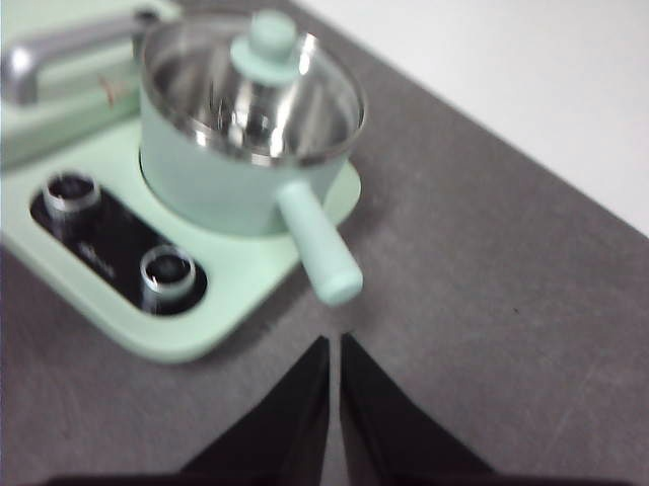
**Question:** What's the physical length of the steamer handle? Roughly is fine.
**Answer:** approx. 0.09m

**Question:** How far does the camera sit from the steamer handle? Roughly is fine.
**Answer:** approx. 0.29m

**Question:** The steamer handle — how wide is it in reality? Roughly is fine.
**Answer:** approx. 0.03m

